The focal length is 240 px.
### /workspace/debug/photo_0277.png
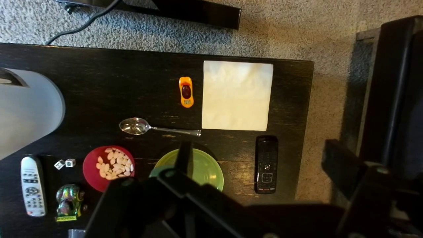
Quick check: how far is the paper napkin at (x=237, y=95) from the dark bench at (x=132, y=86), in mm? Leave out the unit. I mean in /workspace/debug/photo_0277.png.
256
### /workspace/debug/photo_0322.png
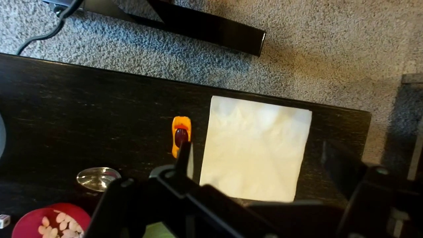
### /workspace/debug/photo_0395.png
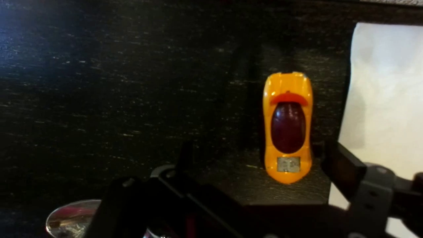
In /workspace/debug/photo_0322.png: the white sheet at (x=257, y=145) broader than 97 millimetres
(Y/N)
Y.
